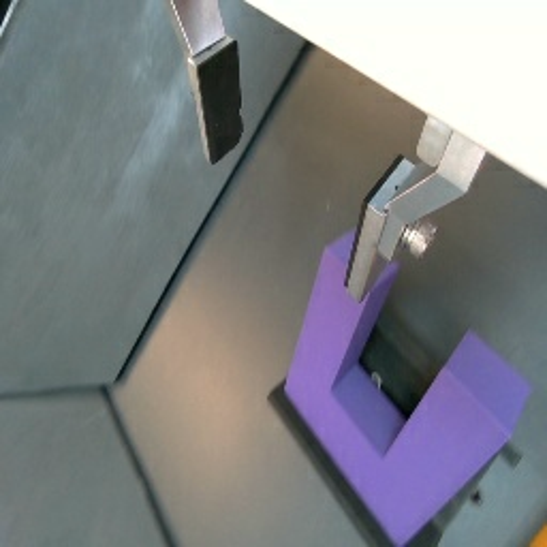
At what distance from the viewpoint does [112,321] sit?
1.099 feet

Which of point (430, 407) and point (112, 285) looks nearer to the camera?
point (430, 407)

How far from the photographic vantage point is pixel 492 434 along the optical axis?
0.135 metres

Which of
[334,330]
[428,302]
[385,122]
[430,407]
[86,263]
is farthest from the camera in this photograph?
[86,263]

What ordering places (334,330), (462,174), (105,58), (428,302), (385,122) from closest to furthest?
(462,174)
(334,330)
(428,302)
(385,122)
(105,58)

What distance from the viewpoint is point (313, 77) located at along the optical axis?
0.309 metres

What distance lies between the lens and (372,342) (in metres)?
0.241

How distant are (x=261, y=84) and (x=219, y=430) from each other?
24.1cm

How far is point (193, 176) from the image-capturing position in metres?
0.319

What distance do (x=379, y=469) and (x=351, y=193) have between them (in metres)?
0.158

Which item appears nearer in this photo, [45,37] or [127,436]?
[45,37]

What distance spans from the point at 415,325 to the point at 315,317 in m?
0.088

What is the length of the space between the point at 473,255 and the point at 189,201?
24.1 cm

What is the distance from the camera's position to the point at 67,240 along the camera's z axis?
1.033ft

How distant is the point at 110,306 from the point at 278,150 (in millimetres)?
203

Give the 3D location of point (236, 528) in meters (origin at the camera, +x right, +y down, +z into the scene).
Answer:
(-0.026, 0.157, 0.271)

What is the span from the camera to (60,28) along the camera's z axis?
282 mm

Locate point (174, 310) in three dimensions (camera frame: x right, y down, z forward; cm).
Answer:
(-9.4, 2.9, 33.7)

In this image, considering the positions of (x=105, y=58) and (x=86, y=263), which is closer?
(x=105, y=58)

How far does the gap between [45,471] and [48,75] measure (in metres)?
0.269

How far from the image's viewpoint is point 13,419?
12.96 inches

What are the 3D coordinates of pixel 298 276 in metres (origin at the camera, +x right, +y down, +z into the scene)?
(0.026, 0.002, 0.283)

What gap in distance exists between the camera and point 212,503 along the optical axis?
0.284m
